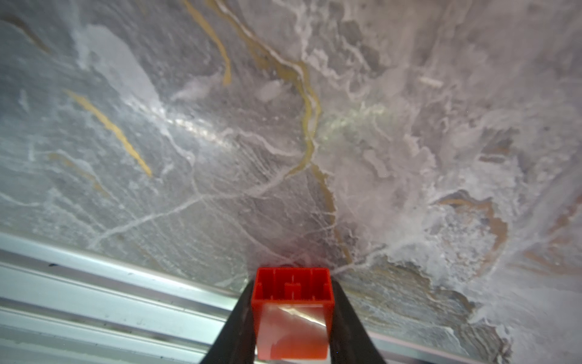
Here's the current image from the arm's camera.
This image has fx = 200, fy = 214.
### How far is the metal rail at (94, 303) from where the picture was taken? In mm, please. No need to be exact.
99 mm.

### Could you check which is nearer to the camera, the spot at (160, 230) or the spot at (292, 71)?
The spot at (292, 71).

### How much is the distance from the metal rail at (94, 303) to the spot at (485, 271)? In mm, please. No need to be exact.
191 mm.

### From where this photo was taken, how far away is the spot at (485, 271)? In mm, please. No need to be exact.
101 mm.

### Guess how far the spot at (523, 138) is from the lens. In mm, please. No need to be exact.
74 mm.

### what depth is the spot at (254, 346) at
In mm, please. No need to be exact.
85 mm.

